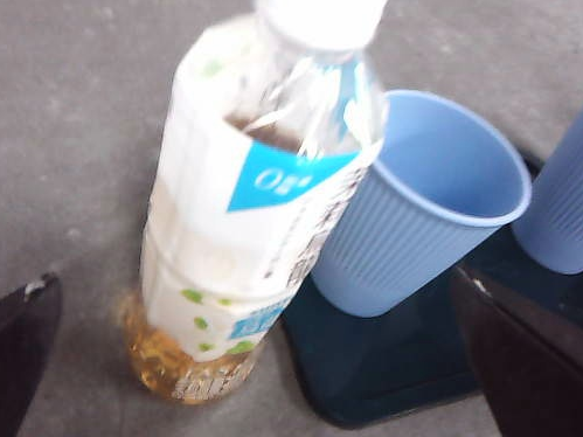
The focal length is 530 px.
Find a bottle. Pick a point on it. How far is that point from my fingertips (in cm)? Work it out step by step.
Where the fingertips would meet: at (263, 285), depth ≈ 12.3 cm
Bottle: at (275, 124), depth ≈ 13.3 cm
Forward = object depth − fingertip depth = 13.3 − 12.3 = 1.0 cm
Right of the fingertips ≈ 0.3 cm
Down from the fingertips ≈ -3.8 cm
Distance = √(forward² + right² + down²) = √(1.0² + 0.3² + (-3.8)²) = 3.9 cm
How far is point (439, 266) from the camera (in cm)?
25.6
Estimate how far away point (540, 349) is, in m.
0.087
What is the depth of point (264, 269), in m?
0.165
